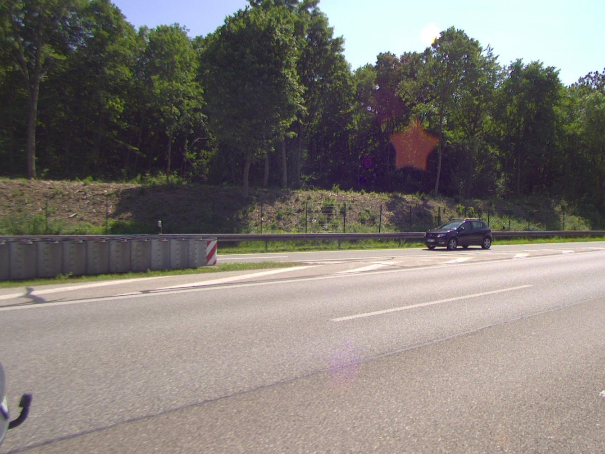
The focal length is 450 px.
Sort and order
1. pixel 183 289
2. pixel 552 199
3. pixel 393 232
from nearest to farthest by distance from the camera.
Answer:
pixel 183 289, pixel 393 232, pixel 552 199

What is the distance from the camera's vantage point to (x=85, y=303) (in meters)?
8.06

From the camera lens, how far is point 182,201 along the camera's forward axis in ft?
90.9

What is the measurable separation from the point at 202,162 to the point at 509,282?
107ft

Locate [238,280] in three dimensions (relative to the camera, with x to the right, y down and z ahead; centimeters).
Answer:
(-151, 123, 1100)

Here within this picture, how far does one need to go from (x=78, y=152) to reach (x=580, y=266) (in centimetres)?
4033

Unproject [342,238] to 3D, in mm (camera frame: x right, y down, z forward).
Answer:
(2038, 568, 22755)

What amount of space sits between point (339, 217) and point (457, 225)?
794 centimetres

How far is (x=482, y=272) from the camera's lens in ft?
40.6

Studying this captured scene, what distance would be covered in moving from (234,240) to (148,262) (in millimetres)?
8151

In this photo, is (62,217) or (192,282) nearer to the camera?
(192,282)

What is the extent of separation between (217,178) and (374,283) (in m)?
30.0

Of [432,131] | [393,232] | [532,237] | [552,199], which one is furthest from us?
[432,131]

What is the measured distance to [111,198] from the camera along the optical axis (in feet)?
88.6

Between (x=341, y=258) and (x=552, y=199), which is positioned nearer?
(x=341, y=258)

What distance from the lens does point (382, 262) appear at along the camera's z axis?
51.0ft

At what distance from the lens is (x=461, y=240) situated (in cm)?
2225

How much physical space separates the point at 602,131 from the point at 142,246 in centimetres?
5217

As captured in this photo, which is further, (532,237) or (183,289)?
(532,237)

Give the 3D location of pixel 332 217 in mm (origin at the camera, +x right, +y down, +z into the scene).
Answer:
(1938, -588, 28667)

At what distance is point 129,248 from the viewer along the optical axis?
12.1 metres

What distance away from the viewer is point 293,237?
21622 millimetres

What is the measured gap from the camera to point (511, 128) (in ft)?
161
